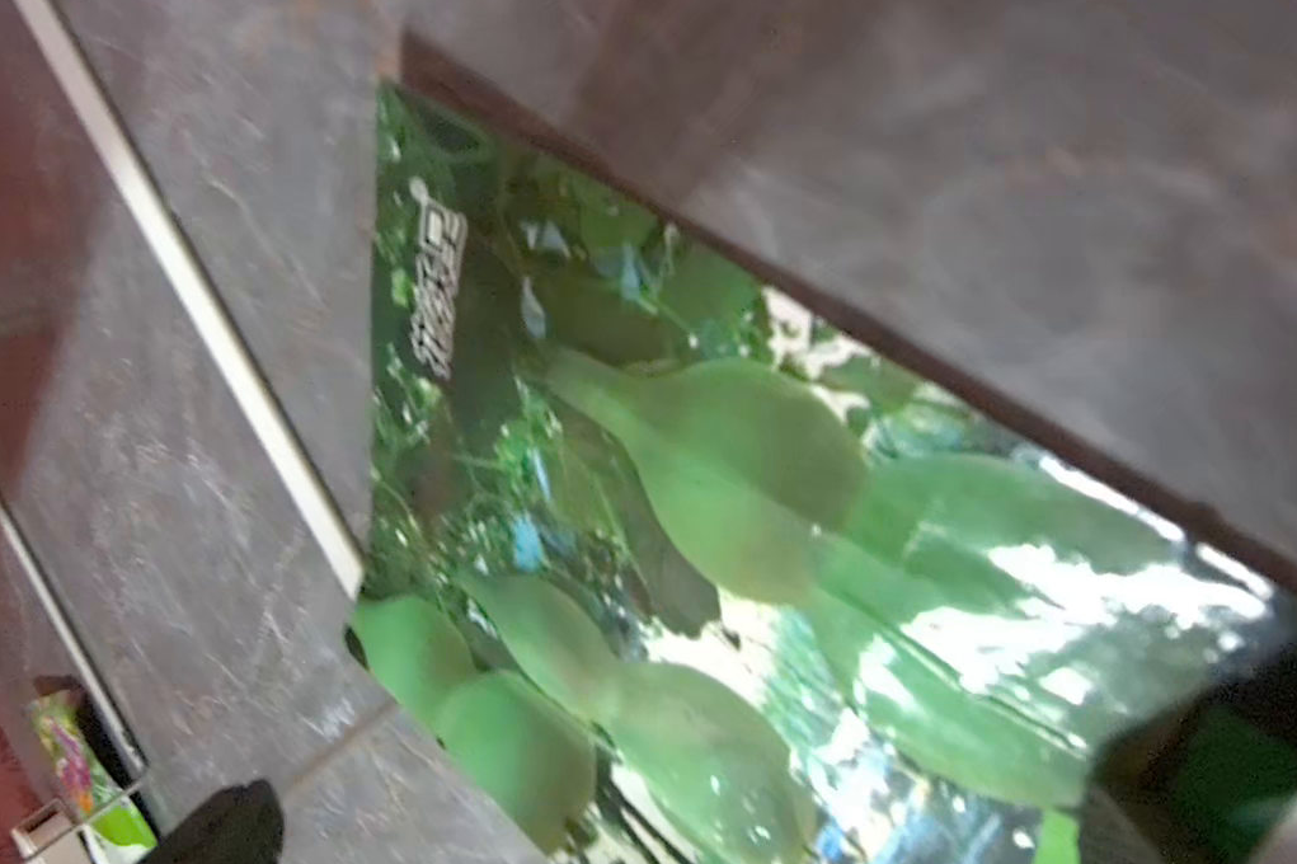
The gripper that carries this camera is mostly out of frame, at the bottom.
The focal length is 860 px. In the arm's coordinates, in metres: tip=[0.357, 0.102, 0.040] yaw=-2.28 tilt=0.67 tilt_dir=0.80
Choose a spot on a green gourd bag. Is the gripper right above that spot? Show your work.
Green gourd bag: at (647, 466)
Spot straight below the gripper: (790, 697)
Error right in the image: about -0.024 m
Error up in the image: about 0.024 m
Image right, in the arm's axes = (cos(yaw), sin(yaw)) = (cos(-2.28), sin(-2.28)) = (-0.651, -0.759)
Image up, in the arm's axes = (-sin(yaw), cos(yaw)) = (0.759, -0.651)
Move = error right * image right + error up * image up = -0.024 * (-0.651, -0.759) + 0.024 * (0.759, -0.651) = (0.034, 0.003) m
Goal = tip + move = (0.357, 0.102) + (0.034, 0.003) = (0.391, 0.105) m
Length of the move = sqrt(0.034^2 + 0.003^2) = 0.034 m
Lined up (within 0.02 m)? 0.034 >= 0.02, so no
